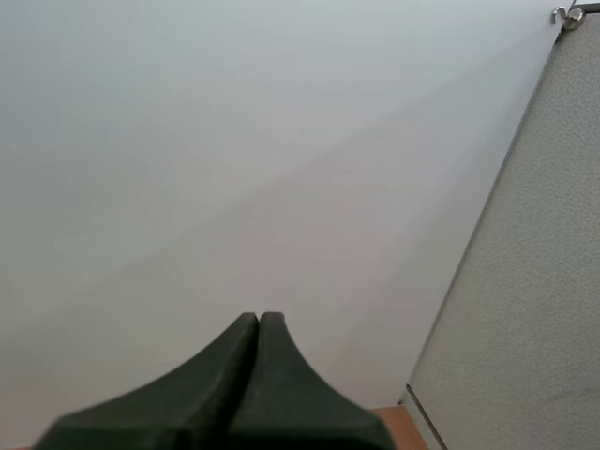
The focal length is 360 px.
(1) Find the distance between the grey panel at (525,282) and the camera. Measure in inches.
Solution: Around 17.7 in
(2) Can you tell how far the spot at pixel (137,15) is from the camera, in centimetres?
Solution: Around 29.1 cm
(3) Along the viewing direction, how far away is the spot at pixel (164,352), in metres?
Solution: Around 0.470 m
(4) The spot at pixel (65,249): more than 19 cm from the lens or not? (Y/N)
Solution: Y
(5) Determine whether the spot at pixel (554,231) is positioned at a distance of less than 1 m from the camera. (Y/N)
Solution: Y
